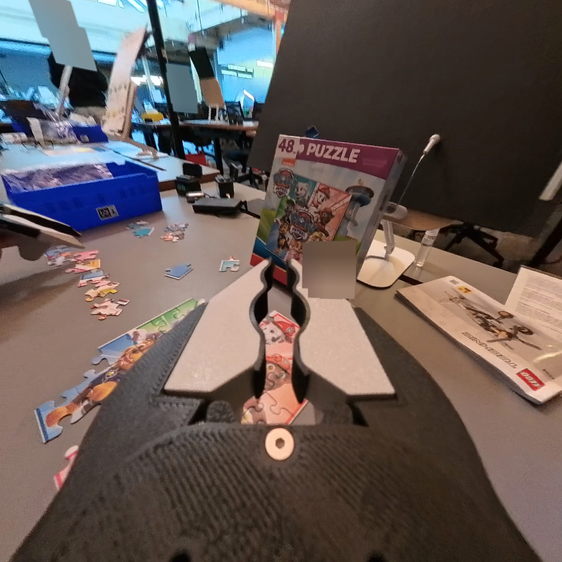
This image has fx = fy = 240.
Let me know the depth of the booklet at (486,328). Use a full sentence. In camera coordinates, the booklet at (486,328) has a depth of 31.9 cm.
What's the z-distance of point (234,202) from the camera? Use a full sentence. Relative to the camera, point (234,202) sits at a depth of 65.0 cm.
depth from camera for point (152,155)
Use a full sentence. Relative to the camera, point (152,155) sits at a depth of 119.3 cm.
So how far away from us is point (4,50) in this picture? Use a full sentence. The distance from the camera to point (4,50) is 422.0 cm.
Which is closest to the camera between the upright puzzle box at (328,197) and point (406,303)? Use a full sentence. Checking the upright puzzle box at (328,197) against point (406,303), the one with less depth is the upright puzzle box at (328,197).
